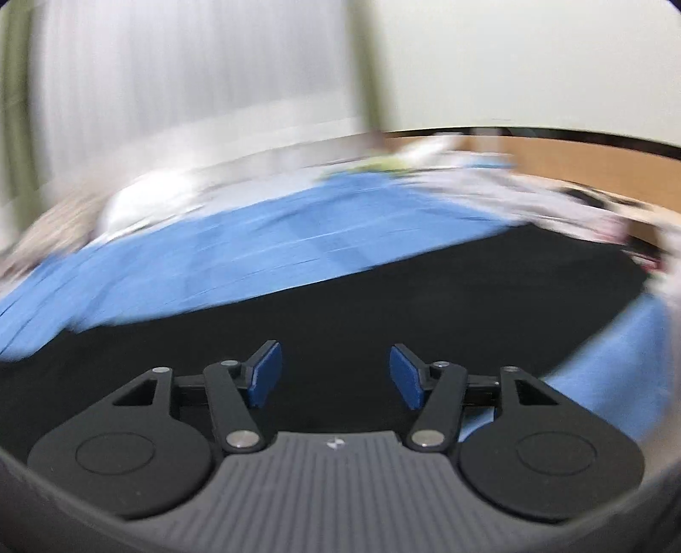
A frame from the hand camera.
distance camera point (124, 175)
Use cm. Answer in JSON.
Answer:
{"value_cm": 146.9}
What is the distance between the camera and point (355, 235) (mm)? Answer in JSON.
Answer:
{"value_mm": 501}
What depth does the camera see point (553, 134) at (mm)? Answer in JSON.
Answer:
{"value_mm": 650}
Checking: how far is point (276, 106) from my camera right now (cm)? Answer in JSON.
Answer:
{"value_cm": 159.2}
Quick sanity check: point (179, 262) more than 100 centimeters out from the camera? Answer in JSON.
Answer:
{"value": false}
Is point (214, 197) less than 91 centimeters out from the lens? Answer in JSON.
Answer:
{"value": false}
